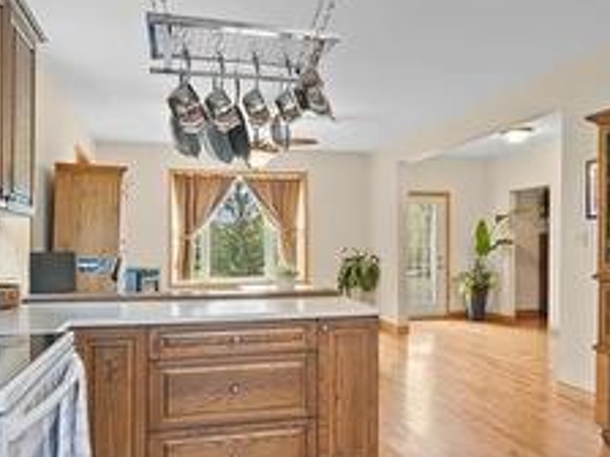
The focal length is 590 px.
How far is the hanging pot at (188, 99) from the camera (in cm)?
250.8
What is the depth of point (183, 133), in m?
2.70
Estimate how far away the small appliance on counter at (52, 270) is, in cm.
391.8
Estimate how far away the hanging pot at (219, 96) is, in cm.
260.7
